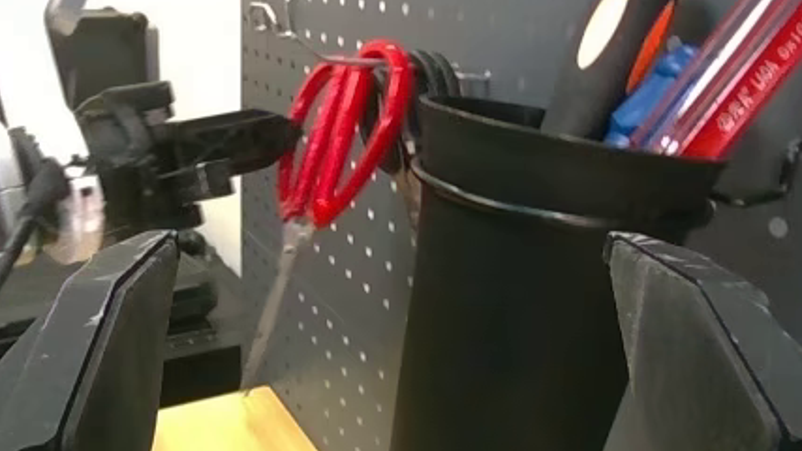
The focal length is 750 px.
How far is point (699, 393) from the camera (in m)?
0.093
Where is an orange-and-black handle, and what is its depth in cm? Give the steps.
Position in the image: (626, 29)
Endpoints: (583, 28), (652, 61)
Apparent size = sqrt((652 - 583)**2 + (61 - 28)**2) = 76 px
Real size ~ 2.3 cm
Depth = focal length * real size / apparent size = 750 * 2.3 / 76 = 22.7 cm
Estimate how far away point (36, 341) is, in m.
0.092
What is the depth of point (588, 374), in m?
0.193
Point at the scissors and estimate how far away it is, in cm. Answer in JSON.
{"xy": [312, 202], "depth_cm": 35.5}
